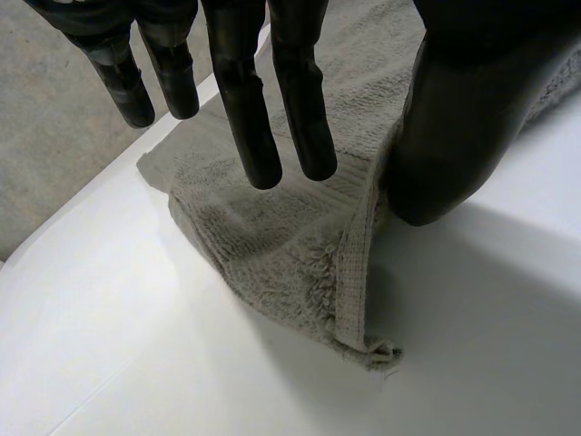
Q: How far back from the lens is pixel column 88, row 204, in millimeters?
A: approximately 517 millimeters
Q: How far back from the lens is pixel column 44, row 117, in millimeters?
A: approximately 573 millimeters
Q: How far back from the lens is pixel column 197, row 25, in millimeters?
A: approximately 623 millimeters
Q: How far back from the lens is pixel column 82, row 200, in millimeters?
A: approximately 556 millimeters
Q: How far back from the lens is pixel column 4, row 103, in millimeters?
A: approximately 545 millimeters
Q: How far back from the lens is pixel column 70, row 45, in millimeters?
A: approximately 557 millimeters
